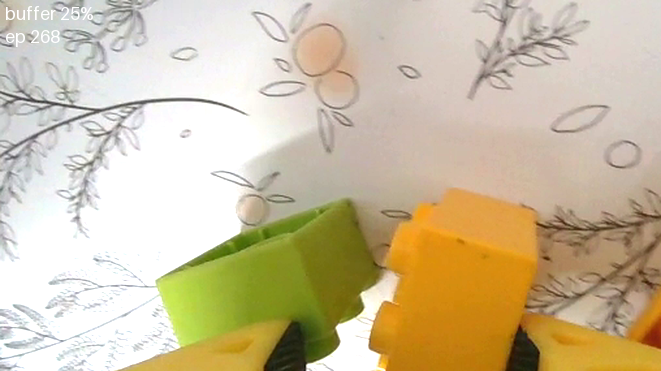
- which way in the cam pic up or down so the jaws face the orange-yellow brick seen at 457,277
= up
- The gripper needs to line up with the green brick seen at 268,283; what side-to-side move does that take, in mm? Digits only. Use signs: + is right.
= -24
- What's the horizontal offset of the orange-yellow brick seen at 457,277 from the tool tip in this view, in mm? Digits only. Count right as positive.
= 9
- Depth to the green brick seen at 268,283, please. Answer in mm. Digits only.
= 92
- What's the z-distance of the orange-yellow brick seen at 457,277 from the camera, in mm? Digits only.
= 81
